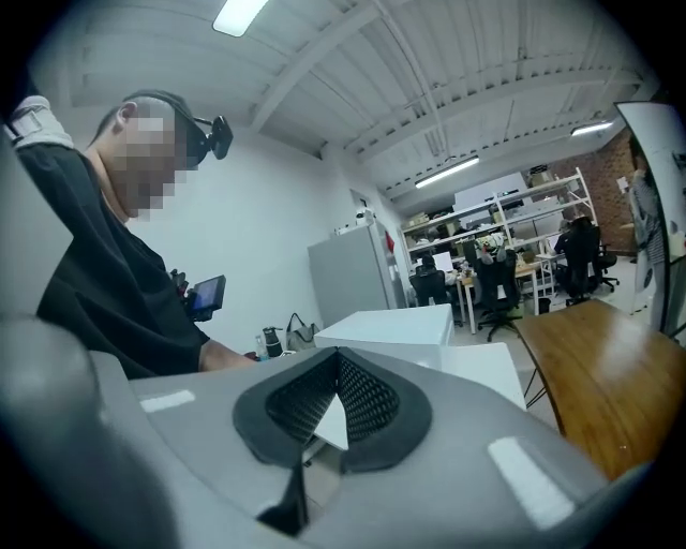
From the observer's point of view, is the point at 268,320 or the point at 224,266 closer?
the point at 224,266

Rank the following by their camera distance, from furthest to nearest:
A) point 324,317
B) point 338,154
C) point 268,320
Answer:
point 338,154, point 324,317, point 268,320

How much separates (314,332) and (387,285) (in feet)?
1.955

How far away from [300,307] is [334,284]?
32.6cm

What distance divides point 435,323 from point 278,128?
2129 millimetres

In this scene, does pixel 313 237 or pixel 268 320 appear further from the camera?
pixel 313 237

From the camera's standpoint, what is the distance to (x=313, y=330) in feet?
3.562

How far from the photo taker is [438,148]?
212.9 centimetres

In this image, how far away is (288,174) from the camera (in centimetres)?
138.3

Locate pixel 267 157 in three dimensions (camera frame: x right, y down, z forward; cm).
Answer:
(-67.7, -102.0, 122.2)

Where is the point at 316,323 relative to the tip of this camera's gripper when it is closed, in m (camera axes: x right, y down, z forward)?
(-0.199, 0.377, 1.155)

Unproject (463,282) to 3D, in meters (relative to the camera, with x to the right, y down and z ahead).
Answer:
(1.635, 0.172, 1.896)

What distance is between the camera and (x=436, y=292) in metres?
2.088

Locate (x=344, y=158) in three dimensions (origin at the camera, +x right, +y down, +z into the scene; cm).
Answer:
(2.8, -141.4, 182.4)

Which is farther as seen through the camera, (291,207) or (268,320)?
(291,207)

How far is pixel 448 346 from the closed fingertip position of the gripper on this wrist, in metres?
0.446

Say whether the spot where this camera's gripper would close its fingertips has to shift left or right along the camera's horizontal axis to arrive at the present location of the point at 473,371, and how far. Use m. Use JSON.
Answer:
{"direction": "right", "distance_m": 0.483}

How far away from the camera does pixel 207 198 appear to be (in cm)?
81.3

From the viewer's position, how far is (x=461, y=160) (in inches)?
95.65

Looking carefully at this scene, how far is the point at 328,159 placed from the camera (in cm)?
176.9

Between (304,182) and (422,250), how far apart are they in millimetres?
2973

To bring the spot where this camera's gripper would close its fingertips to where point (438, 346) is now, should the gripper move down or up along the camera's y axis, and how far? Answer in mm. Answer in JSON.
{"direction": "down", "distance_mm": 119}

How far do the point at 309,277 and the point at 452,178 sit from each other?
11.792 ft

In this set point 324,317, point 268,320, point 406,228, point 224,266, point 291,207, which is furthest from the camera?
point 406,228

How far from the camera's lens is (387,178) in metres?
2.954

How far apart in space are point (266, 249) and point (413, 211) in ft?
12.835

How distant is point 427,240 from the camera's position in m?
3.071
